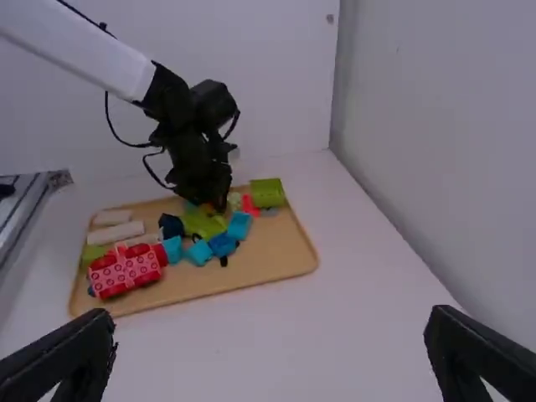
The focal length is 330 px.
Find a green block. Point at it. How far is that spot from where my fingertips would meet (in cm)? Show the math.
Where the fingertips would meet: at (271, 325), depth ≈ 9.5 cm
Green block: at (266, 190), depth ≈ 63.5 cm
Ahead = object depth - fingertip depth = 63.5 - 9.5 = 54.0 cm
Right of the fingertips ≈ -0.5 cm
Down from the fingertips ≈ -6.2 cm
Distance = sqrt(ahead^2 + right^2 + down^2) = sqrt(54.0^2 + (-0.5)^2 + (-6.2)^2) = 54.4 cm
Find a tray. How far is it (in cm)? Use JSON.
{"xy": [278, 251], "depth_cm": 55.5}
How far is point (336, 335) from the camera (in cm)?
43.1
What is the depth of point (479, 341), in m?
0.07
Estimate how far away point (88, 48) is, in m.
0.34
